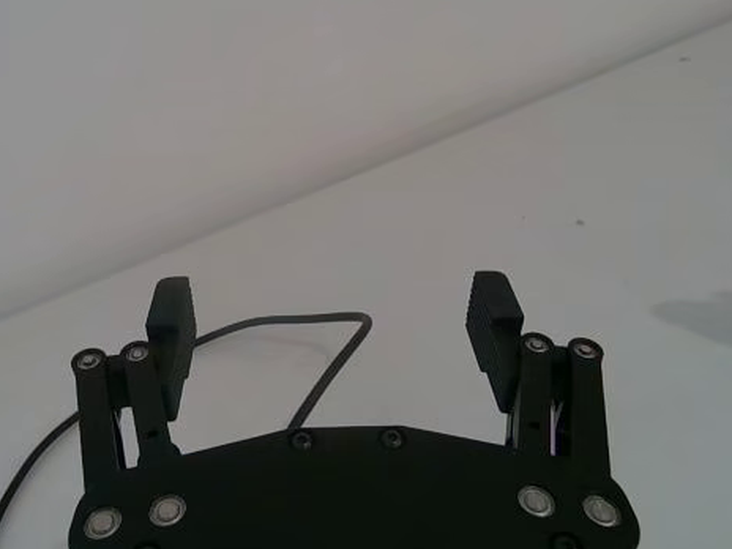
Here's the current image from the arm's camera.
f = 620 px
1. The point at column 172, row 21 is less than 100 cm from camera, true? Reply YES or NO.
YES
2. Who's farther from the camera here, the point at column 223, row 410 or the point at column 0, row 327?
The point at column 0, row 327
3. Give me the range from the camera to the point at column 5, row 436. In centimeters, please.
Approx. 39.8 cm
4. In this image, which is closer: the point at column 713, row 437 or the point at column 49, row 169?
The point at column 713, row 437
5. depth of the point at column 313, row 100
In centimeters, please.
Approx. 51.4 cm
